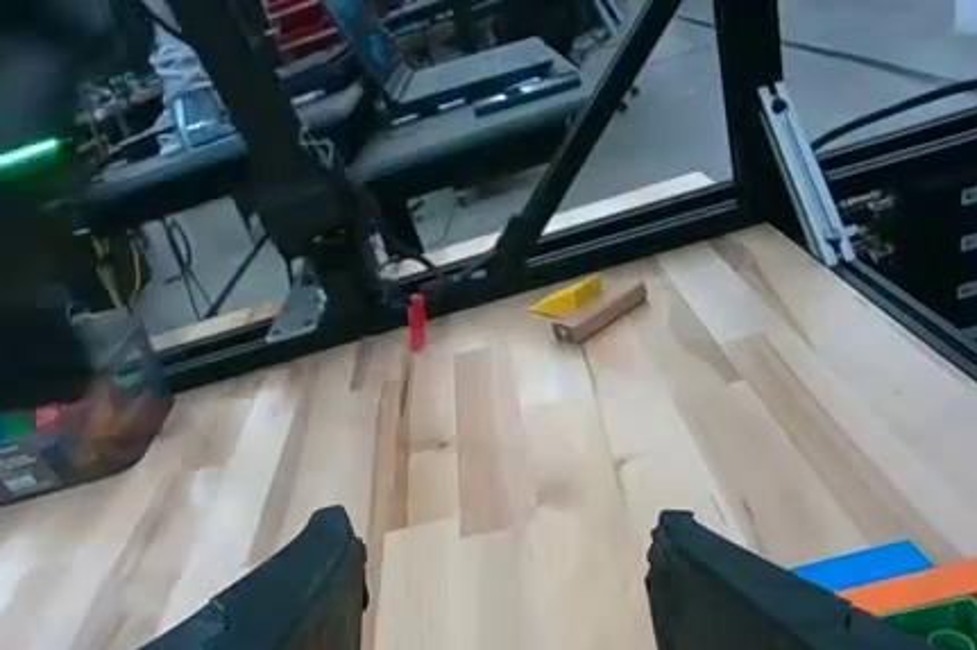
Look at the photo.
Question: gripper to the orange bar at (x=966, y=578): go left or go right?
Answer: Right.

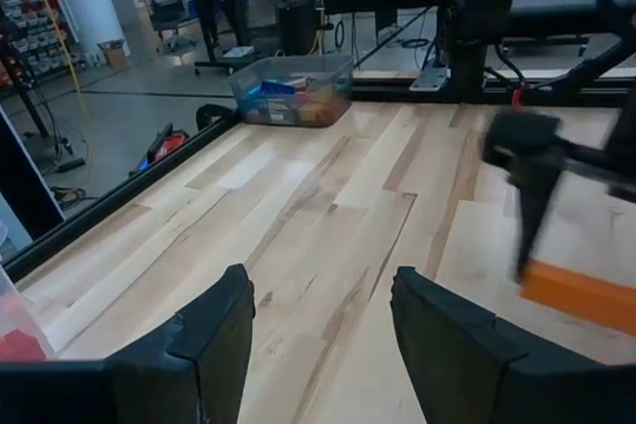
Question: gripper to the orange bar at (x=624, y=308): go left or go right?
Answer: Right.

